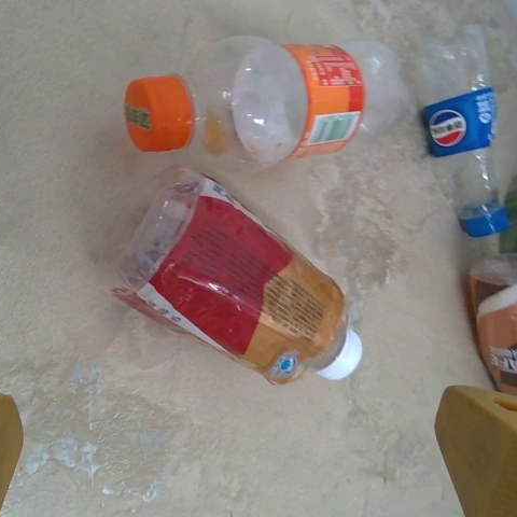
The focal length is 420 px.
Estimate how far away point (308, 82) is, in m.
0.189
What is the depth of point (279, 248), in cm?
17.3
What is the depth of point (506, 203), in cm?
40.2
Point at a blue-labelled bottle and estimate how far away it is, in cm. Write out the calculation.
Position in the image: (458, 96)
Edges: (451, 37), (473, 235)
Apparent span = sqrt((473 - 451)^2 + (235 - 37)^2) = 199 px
Physical span: about 15.5 cm
Depth = focal length * physical span / apparent span = 420 * 15.5 / 199 = 32.7 cm
